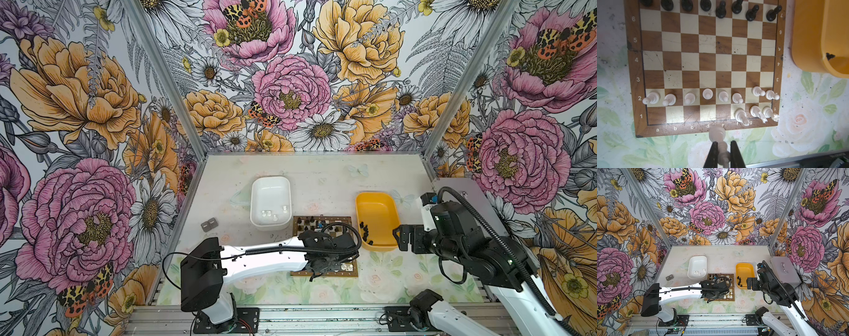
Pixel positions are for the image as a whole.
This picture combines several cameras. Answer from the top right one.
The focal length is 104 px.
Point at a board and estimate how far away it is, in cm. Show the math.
Pixel: (708, 64)
Edge pixels: (629, 68), (782, 68)
Apparent size = 782 − 629 = 153 px
Real size ≈ 23.9 cm
Distance from the camera = focal length × real size ÷ apparent size = 104 × 23.9 ÷ 153 = 16.2 cm
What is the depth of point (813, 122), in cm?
23.0
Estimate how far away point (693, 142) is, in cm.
18.9
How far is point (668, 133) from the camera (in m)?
0.16
